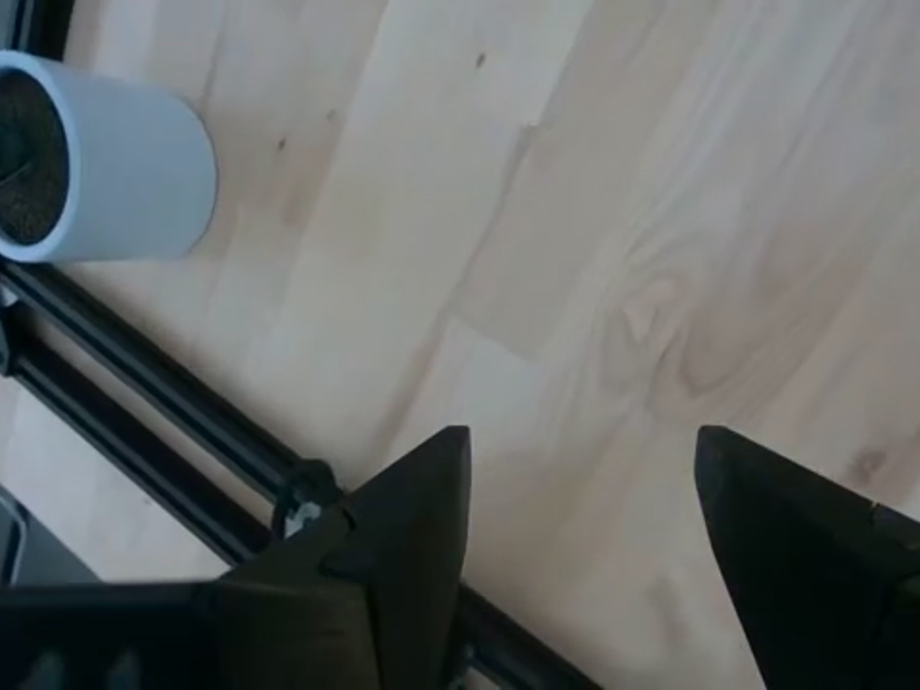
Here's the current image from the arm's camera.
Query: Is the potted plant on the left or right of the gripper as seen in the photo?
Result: left
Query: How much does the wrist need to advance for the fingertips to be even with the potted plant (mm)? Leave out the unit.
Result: 188
